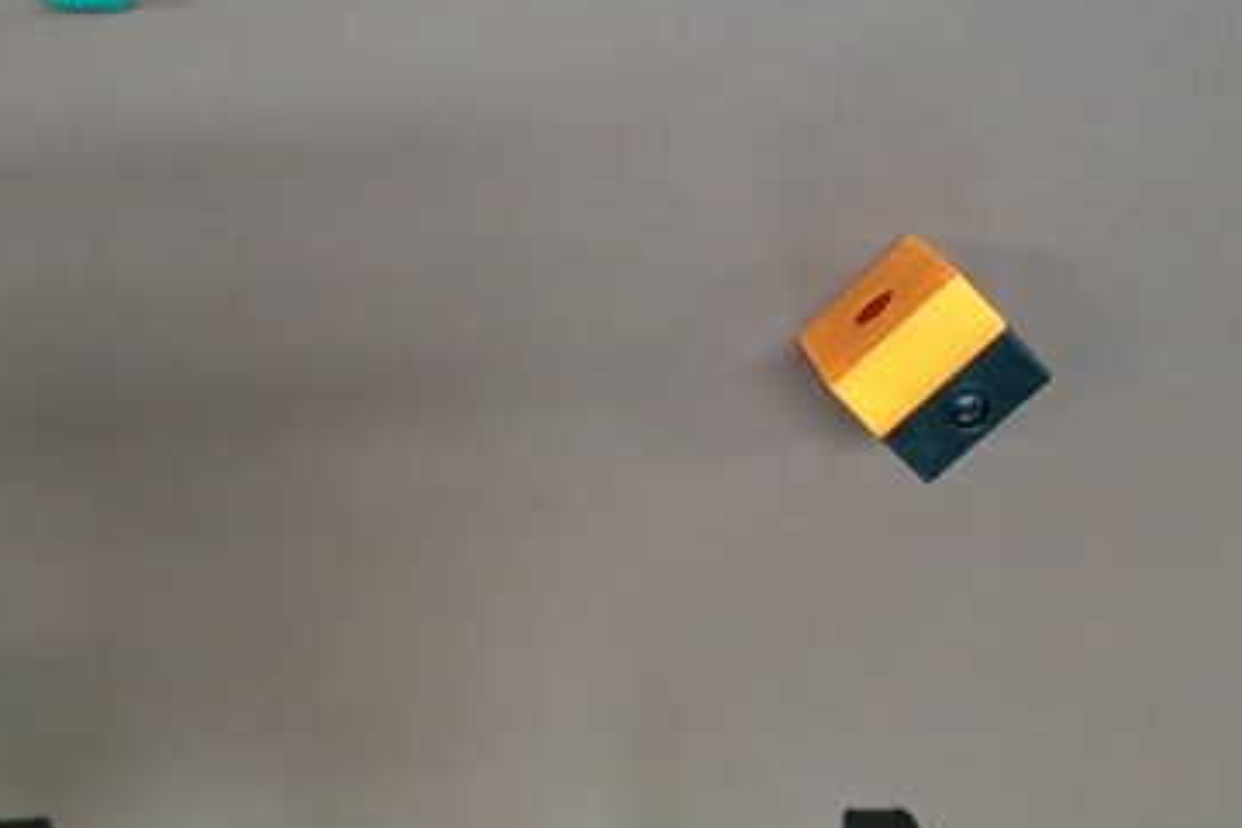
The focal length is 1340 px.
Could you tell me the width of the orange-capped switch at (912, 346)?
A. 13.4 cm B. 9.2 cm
B
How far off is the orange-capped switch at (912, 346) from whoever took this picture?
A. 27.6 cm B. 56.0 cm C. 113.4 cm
B
